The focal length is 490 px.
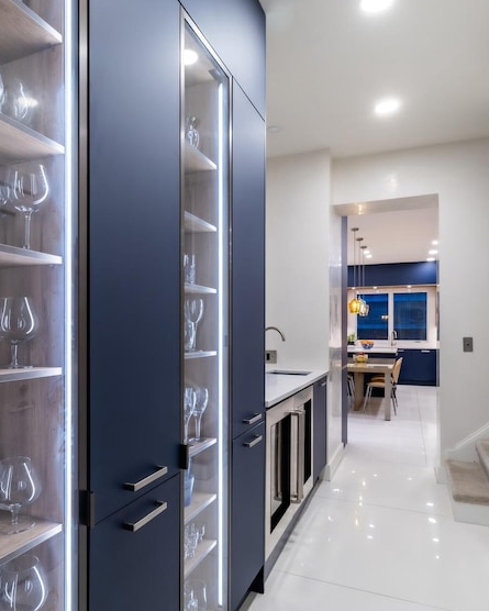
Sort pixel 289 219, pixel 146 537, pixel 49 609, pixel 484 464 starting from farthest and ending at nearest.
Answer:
pixel 289 219 > pixel 484 464 > pixel 146 537 > pixel 49 609

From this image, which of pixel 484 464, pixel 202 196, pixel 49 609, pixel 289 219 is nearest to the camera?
pixel 49 609

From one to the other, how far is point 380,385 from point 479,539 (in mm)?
5152

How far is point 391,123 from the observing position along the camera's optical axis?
158 inches

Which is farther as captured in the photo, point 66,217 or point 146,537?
point 146,537

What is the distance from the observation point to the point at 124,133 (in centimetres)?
123

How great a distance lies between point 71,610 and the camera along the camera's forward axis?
3.20ft

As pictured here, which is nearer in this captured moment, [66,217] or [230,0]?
[66,217]

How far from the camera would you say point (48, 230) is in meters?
1.06

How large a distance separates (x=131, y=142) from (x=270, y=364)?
3.32m

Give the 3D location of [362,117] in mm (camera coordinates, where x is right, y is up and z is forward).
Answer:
(861, 1384, 3888)

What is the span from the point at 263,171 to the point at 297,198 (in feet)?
7.00

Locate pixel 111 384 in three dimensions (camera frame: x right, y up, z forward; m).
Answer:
(-0.32, -0.19, 1.12)

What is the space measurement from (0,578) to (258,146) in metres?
2.02

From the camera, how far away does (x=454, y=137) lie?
4.32 meters

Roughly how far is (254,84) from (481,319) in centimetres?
291

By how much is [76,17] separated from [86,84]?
14cm

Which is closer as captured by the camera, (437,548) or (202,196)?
(202,196)

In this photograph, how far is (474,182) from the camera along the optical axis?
4.33m

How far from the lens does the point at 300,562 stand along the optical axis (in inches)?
103

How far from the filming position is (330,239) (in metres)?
4.43

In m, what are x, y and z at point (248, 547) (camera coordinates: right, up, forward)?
(0.02, -1.06, 2.05)

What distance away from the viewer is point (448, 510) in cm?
349
